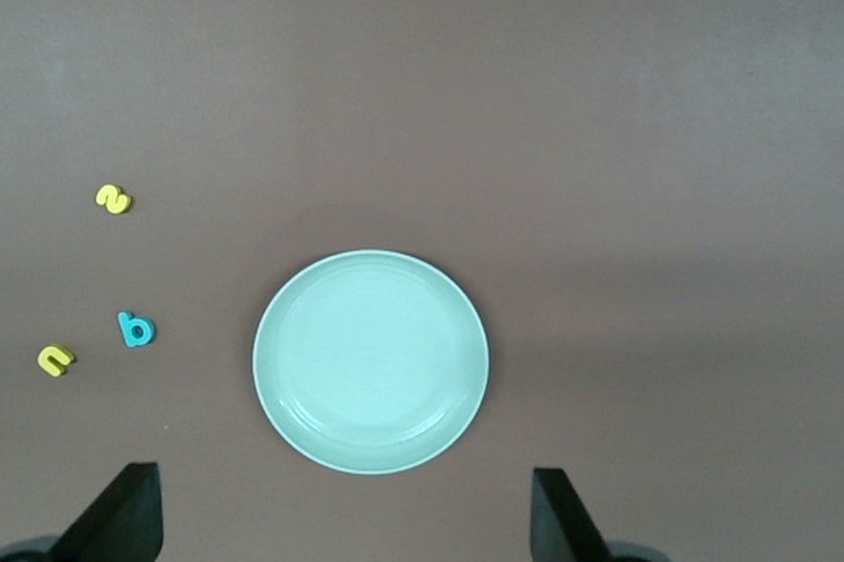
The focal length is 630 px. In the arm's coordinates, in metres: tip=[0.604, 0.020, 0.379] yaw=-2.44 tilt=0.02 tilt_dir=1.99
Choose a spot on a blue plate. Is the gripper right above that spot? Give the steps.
Blue plate: at (369, 359)
Where the gripper would land: (378, 263)
Offset right in the picture: about -0.010 m
Offset up in the picture: about -0.087 m
Picture right, in the arm's axes = (cos(yaw), sin(yaw)) = (cos(-2.44), sin(-2.44)) = (-0.764, -0.645)
Picture up, in the arm's axes = (-sin(yaw), cos(yaw)) = (0.645, -0.764)
Move = offset right * picture right + offset up * picture up = -0.010 * (-0.764, -0.645) + (-0.087) * (0.645, -0.764) = (-0.048, 0.073) m
New position = tip + move = (0.604, 0.020) + (-0.048, 0.073) = (0.556, 0.093) m
Distance to move = sqrt((-0.048)^2 + 0.073^2) = 0.087 m
Lined up (within 0.02 m)? 0.087 >= 0.02, so no
